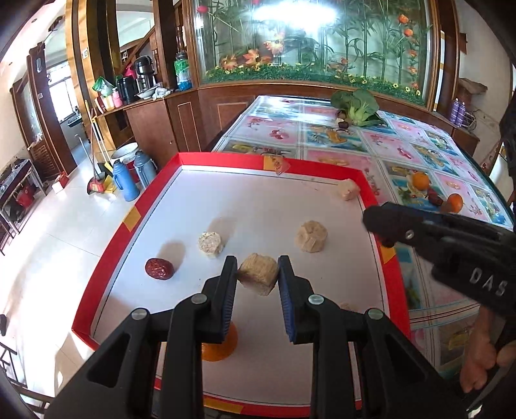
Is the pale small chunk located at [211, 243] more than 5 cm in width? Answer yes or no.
No
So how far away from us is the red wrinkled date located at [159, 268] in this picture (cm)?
14 cm
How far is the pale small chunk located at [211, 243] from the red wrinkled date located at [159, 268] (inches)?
2 in
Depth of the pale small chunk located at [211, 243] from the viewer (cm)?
16 cm
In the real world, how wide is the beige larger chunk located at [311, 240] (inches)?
1 in
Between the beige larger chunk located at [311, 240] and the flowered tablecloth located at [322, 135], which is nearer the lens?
The beige larger chunk
